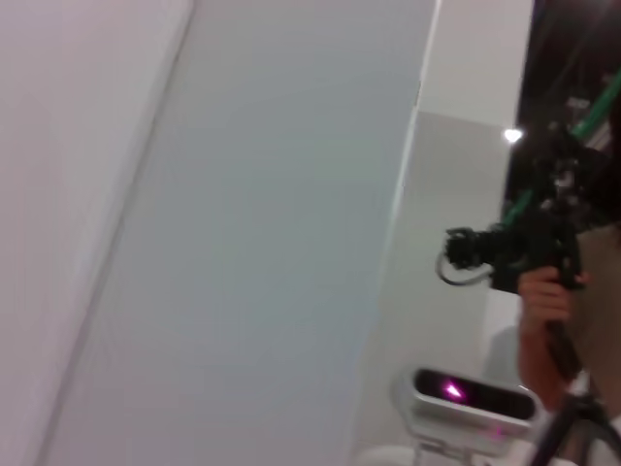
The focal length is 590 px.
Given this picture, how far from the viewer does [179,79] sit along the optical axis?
93.0cm

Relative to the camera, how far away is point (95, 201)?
0.807 meters

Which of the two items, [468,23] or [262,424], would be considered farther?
[468,23]

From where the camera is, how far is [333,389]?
0.779 metres

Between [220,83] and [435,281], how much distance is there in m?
1.051

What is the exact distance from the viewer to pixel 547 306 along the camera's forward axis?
77.5 centimetres

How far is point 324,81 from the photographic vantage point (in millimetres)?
902

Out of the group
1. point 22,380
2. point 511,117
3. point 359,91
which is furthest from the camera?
point 511,117

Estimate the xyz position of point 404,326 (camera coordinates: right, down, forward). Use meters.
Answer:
(0.286, 0.261, 1.693)

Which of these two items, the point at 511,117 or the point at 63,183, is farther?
the point at 511,117

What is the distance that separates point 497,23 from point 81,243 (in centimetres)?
174.3

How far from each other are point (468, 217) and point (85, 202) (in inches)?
51.46

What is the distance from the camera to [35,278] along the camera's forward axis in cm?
71.0

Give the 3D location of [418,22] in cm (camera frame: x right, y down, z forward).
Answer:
(17.6, -32.8, 91.8)

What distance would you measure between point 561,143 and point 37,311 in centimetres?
96.9

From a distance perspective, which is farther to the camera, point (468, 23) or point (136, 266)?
point (468, 23)

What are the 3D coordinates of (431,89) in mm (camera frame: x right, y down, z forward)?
(420, -482, 1962)

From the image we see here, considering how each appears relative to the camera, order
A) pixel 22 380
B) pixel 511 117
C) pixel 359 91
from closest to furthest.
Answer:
pixel 22 380 < pixel 359 91 < pixel 511 117

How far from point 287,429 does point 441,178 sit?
49.80 inches

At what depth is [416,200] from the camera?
6.033 feet

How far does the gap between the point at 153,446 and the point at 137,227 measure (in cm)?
30.2

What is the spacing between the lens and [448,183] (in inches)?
73.31

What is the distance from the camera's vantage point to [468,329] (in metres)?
1.701
